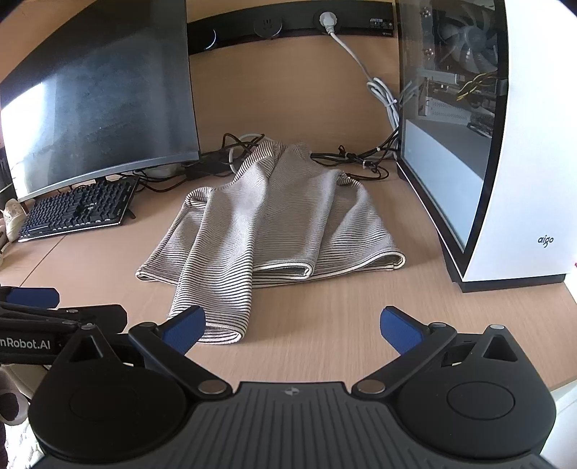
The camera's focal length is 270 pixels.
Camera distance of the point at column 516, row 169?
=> 164mm
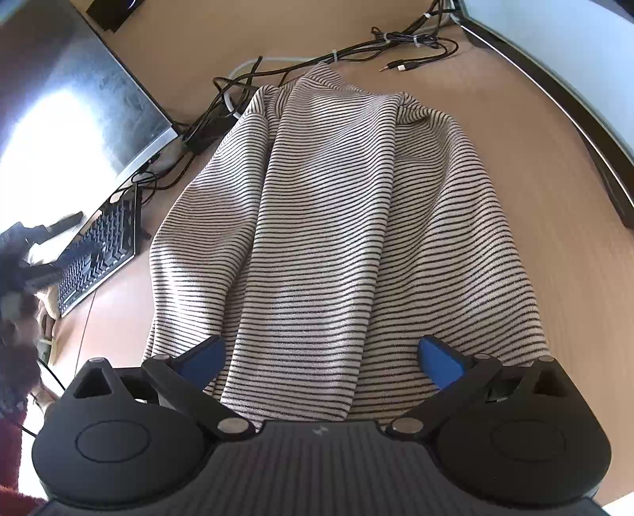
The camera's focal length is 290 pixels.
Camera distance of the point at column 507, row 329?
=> 113mm
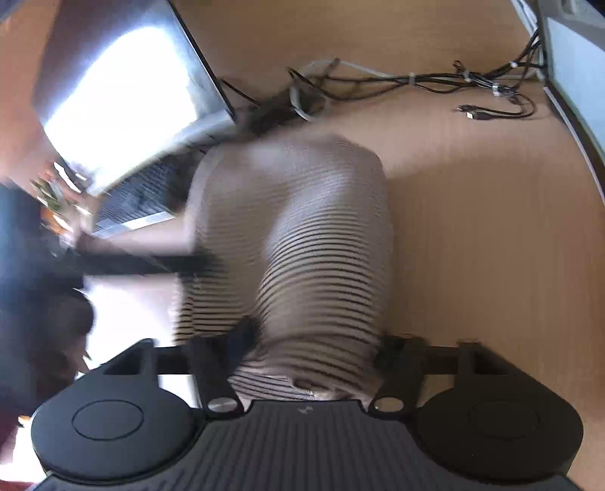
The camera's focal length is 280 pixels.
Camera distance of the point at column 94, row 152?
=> 485mm
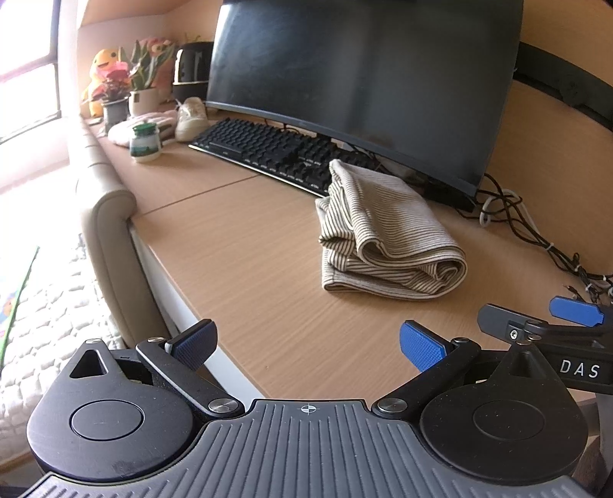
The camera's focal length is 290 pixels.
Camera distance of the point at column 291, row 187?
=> 505mm
